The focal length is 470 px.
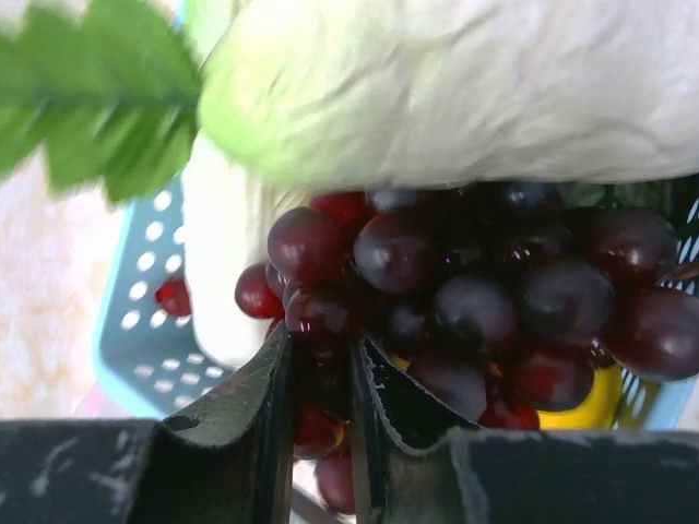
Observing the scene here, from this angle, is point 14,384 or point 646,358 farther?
point 14,384

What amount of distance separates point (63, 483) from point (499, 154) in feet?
0.31

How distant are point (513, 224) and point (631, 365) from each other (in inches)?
1.73

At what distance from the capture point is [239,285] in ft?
0.54

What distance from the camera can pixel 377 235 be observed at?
0.388ft

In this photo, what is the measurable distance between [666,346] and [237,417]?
9.5 cm

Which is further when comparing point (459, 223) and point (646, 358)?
point (459, 223)

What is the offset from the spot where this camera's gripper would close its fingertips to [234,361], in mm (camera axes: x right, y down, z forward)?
(-42, 21, 52)

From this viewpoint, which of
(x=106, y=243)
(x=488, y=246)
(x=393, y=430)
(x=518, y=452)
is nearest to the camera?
(x=518, y=452)

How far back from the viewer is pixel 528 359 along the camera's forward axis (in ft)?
0.40

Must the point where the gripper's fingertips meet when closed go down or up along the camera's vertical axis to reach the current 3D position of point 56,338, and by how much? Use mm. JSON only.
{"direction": "down", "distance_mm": 41}

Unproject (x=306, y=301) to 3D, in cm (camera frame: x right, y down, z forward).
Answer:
(-1.1, 1.1, 12.5)

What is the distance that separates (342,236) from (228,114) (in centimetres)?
4.8

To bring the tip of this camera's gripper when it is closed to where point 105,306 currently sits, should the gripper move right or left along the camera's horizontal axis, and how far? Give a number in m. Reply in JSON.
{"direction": "left", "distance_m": 0.104}

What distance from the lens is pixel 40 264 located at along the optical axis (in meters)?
0.39

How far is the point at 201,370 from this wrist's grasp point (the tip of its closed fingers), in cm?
10.5

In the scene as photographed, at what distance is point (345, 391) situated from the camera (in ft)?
0.41

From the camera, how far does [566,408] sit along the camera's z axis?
0.394ft

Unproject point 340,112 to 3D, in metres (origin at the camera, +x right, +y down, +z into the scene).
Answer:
(-0.002, -0.028, 0.089)

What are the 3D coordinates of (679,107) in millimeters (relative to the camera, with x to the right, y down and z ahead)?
(66, -31, 95)

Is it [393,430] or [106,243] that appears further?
[106,243]

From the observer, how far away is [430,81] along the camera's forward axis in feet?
0.29

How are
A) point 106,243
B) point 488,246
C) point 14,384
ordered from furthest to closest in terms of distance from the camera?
point 14,384, point 106,243, point 488,246

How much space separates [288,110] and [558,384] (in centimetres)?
9.1

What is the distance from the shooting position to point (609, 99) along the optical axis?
9.2 cm

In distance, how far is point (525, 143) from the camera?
0.322 feet

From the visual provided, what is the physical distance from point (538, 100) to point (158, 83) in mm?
77
